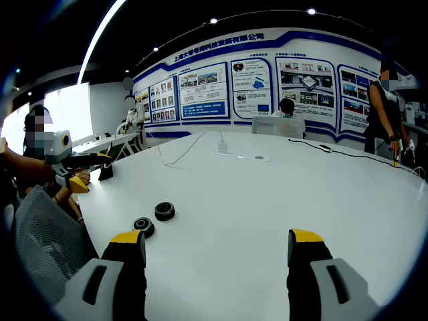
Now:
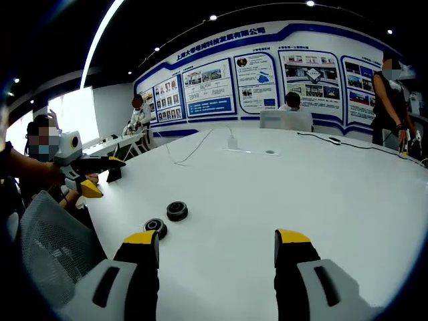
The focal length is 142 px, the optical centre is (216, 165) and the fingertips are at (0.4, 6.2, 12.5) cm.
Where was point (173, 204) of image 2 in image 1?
[161, 205]
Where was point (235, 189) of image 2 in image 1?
[222, 192]
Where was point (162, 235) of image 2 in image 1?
[149, 234]
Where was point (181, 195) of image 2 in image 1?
[170, 196]
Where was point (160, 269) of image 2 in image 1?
[147, 269]
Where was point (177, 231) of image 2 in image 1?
[164, 230]
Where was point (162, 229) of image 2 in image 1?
[149, 228]
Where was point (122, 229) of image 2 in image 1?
[112, 228]
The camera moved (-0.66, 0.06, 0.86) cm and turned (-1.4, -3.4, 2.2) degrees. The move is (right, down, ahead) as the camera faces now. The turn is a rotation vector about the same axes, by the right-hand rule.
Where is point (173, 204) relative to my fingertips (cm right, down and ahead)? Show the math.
Match in image 1: (161, 205)
Lens distortion: small
Corrected for the turn = (161, 205) rotated by (1.4, 3.4, -2.2) degrees = (172, 202)
Disparity in y = 202 - 204 = -2 px, too small to triangulate
Estimated depth ~ 26.9 cm
Right of the camera ~ -8.7 cm
Down from the camera ~ 7.9 cm
Offset = (right, down, depth) - fingertips = (-8.7, 7.9, 26.9) - (0.4, 6.2, 12.5) = (-9.1, 1.7, 14.4) cm
Between the fingers? no
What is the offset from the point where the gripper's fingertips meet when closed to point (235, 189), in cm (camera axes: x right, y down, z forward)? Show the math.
Match in image 1: (222, 192)
Lens distortion: small
Corrected for the turn = (222, 192) rotated by (1.4, 3.4, -2.2) degrees = (231, 188)
Disparity in x = 231 - 235 = -4 px, too small to triangulate
Estimated depth ~ 33.7 cm
Right of the camera ~ 4.4 cm
Down from the camera ~ 5.8 cm
Offset = (right, down, depth) - fingertips = (4.4, 5.8, 33.7) - (0.4, 6.2, 12.5) = (4.0, -0.4, 21.2) cm
Between the fingers? no
